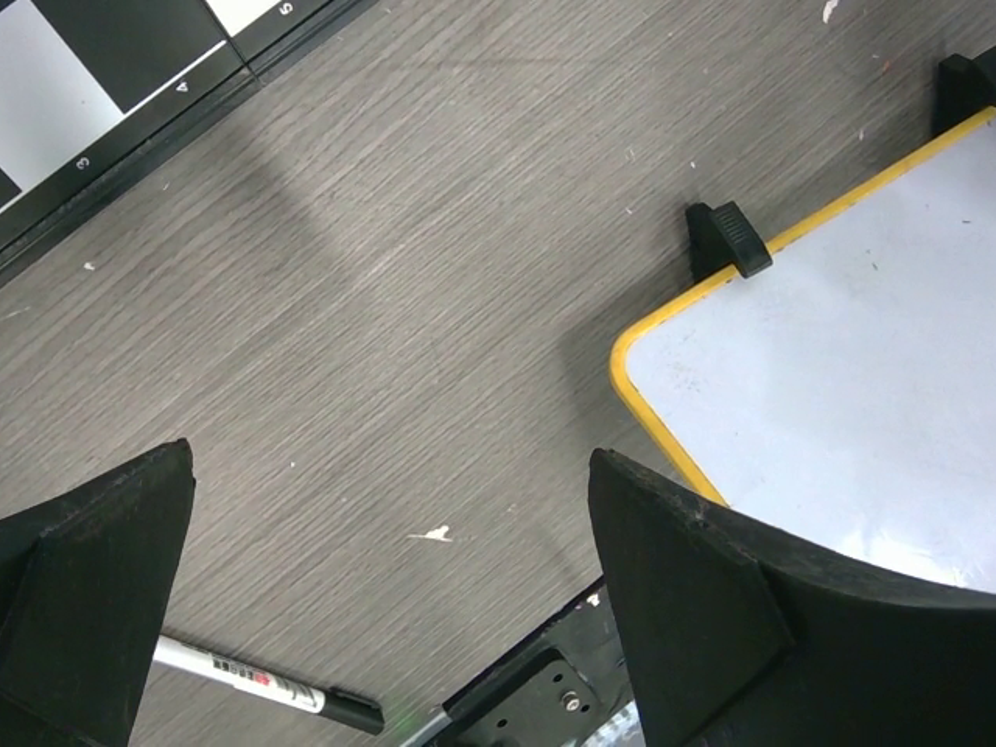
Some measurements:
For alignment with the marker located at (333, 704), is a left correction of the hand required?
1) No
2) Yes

2) Yes

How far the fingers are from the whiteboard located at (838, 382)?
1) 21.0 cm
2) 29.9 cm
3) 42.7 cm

1) 21.0 cm

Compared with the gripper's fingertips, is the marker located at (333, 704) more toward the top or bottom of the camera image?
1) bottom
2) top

1) bottom

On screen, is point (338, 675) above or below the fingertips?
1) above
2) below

2) below

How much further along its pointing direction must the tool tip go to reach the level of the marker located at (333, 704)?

0.5 cm

